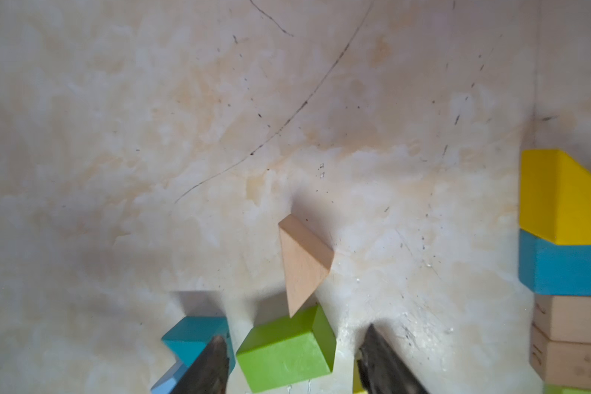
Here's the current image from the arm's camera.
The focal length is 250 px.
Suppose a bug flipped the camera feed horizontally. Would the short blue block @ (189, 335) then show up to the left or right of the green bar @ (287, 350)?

right

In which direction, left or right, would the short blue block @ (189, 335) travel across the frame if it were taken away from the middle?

left

